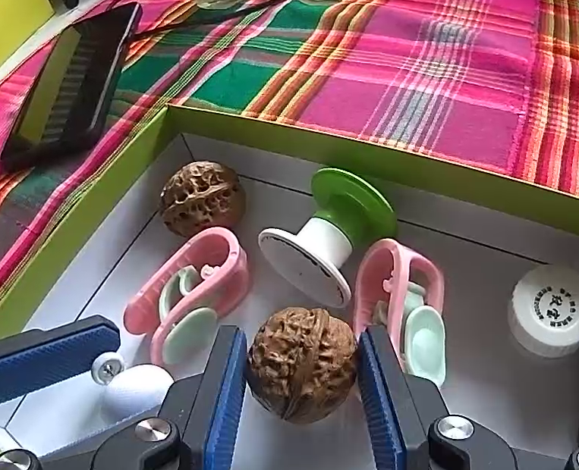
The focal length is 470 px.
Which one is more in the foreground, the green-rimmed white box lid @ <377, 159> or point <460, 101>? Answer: The green-rimmed white box lid @ <377, 159>
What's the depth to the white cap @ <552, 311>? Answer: 11.5 centimeters
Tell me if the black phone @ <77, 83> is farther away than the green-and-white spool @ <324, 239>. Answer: Yes
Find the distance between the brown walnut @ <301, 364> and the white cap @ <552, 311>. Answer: 7.1 centimeters
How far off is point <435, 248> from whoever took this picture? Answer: 15.6 centimeters
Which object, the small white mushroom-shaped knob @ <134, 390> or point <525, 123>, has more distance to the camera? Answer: Point <525, 123>
